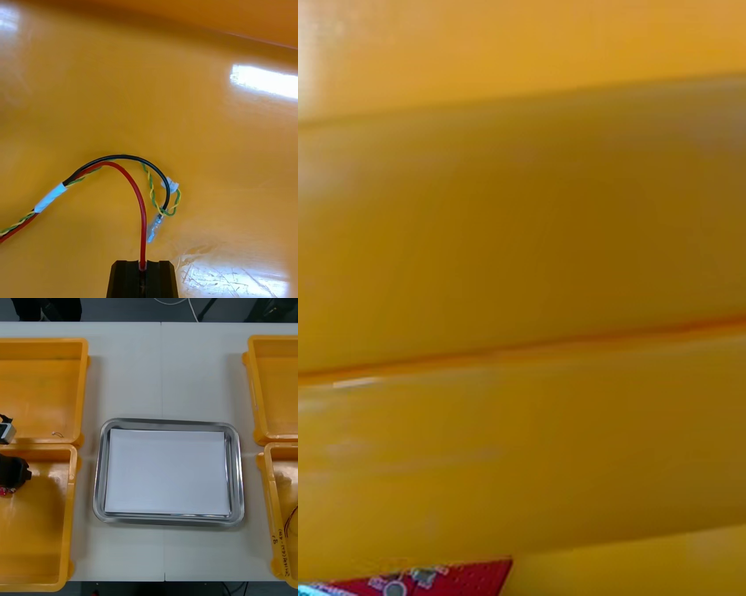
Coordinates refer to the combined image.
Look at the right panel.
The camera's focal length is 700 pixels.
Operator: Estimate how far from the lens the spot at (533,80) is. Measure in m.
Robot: The camera is 0.105 meters from the spot at (533,80).
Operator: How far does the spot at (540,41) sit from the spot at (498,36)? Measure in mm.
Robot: Best guess: 6 millimeters.
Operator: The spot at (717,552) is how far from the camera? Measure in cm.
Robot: That's 11.9 centimeters.
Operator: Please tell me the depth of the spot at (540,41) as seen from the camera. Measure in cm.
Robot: Around 10.4 centimeters.
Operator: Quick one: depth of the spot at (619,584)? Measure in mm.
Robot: The depth is 118 millimeters.
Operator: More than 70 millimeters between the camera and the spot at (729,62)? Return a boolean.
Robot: true
